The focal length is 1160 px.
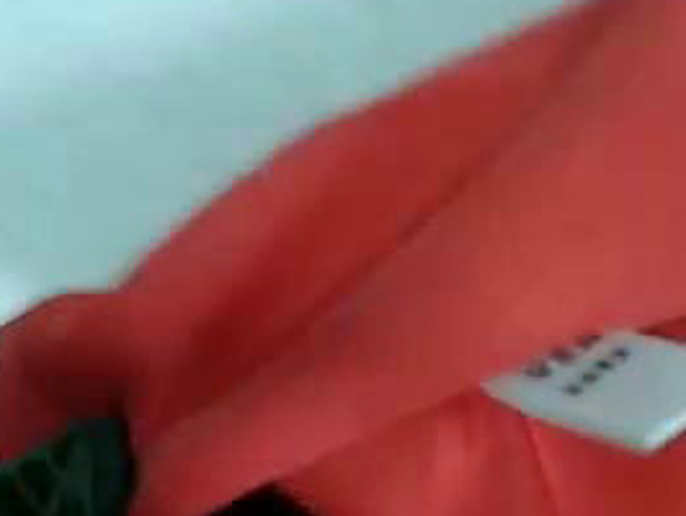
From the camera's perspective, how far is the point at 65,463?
121 mm

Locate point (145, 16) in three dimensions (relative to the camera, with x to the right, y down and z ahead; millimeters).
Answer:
(-30, -37, 176)

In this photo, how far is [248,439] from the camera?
0.410 ft

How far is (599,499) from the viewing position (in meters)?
0.185

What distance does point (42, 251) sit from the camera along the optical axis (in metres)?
0.180

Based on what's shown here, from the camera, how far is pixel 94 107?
0.178 m

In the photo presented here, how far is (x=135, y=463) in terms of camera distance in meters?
0.128

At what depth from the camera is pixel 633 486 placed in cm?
18.5

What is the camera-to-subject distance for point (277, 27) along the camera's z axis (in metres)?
0.178

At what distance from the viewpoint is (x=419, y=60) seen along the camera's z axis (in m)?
0.180
